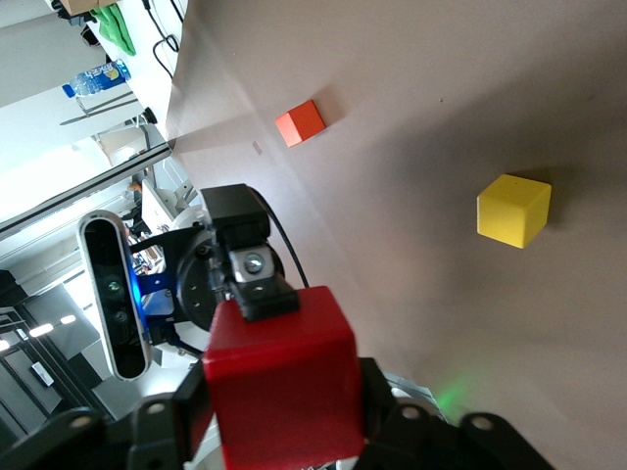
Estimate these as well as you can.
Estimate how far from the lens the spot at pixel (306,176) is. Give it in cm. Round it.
The spot at pixel (306,176) has a depth from the camera of 70 cm.
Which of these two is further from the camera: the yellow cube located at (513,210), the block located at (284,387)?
Between the block located at (284,387) and the yellow cube located at (513,210), the one that lies farther from the camera is the yellow cube.
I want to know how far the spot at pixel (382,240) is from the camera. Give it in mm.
The distance from the camera to the spot at pixel (382,240) is 624 mm.
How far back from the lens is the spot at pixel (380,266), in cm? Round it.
Relative to the camera, the spot at pixel (380,266) sits at a depth of 68 cm.
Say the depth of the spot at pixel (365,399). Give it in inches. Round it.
The range from the camera to the spot at pixel (365,399) is 5 in.
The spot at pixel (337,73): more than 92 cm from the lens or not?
No.
